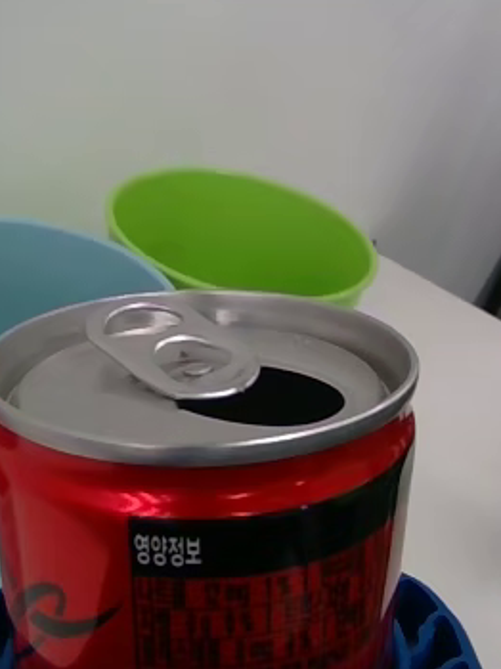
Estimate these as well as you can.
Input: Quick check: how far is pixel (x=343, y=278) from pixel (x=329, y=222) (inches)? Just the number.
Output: 1.7
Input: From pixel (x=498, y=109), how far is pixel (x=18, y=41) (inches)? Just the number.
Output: 32.7
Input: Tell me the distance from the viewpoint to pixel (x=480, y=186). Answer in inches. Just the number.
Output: 47.8
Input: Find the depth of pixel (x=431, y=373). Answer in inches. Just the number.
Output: 30.6
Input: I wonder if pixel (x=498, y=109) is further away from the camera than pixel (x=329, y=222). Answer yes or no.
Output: Yes.
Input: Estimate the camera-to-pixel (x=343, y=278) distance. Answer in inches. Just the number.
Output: 19.2
